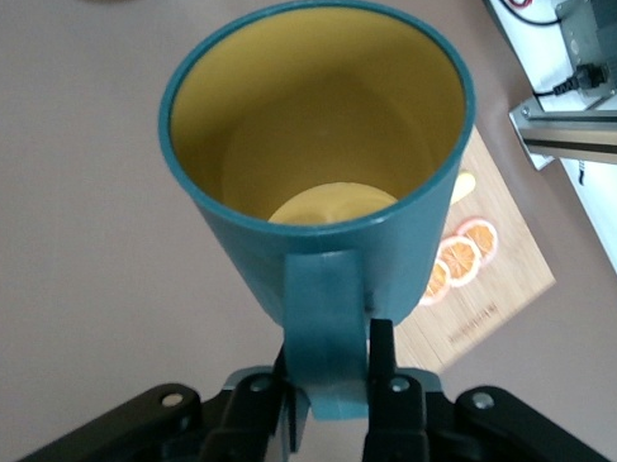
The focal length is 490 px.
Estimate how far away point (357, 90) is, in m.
0.17
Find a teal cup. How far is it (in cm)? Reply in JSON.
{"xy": [314, 122], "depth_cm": 18.1}
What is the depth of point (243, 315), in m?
0.52
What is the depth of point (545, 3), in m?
0.58
